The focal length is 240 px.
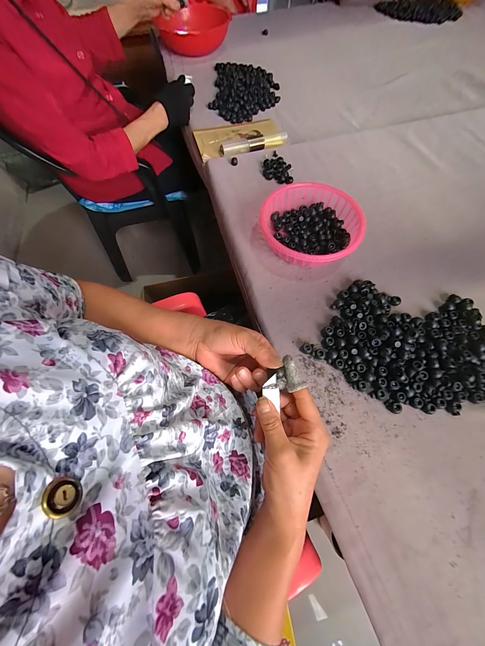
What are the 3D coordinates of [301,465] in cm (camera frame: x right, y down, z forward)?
(5.7, 13.9, 23.5)

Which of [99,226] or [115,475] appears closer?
[115,475]

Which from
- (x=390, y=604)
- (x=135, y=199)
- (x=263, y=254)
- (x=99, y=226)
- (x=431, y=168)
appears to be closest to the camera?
(x=390, y=604)

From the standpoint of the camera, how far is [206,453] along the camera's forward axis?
0.795 feet

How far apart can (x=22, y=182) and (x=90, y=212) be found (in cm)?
87.8

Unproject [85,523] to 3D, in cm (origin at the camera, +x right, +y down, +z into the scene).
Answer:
(-8.9, 11.4, 13.7)

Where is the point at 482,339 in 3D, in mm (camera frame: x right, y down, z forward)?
(347, 23, 349)

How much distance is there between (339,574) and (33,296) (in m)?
0.940

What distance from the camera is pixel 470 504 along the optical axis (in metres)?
0.283

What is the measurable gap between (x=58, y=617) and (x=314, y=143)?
0.762m

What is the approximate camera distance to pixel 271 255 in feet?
1.412

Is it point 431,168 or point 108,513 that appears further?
point 431,168

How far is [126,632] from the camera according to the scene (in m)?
0.123

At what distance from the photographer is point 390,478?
294mm

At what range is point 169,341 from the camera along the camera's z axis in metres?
0.316

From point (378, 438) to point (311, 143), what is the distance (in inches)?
24.55

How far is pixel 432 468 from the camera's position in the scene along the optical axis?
0.299 m

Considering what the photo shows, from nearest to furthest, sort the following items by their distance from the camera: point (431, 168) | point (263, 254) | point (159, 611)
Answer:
1. point (159, 611)
2. point (263, 254)
3. point (431, 168)

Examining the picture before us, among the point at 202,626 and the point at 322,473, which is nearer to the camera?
the point at 202,626

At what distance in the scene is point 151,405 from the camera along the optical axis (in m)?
0.195

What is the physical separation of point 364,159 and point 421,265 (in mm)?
292

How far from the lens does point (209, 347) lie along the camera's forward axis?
29.8 centimetres

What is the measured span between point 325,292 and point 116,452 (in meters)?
0.353
